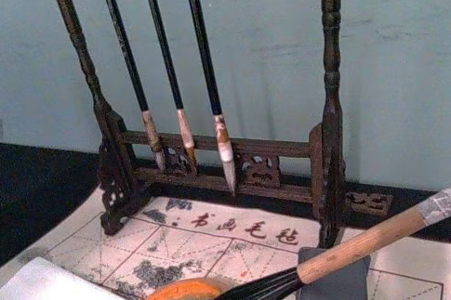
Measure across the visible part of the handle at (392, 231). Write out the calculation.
Physical size ≈ 1.2 cm
Edge pixels: (387, 220), (397, 240)
Size in the image = √((397 − 387)² + (240 − 220)²) = 22 px
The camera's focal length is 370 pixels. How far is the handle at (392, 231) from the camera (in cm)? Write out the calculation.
Distance from the camera = focal length × physical size ÷ size in the image = 370 × 1.2 ÷ 22 = 20.2 cm
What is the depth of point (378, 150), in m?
0.426
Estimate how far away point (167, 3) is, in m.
0.431
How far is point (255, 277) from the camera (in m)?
0.341
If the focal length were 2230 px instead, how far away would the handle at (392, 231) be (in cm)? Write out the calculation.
Distance from the camera = focal length × physical size ÷ size in the image = 2230 × 1.2 ÷ 22 = 121.6 cm
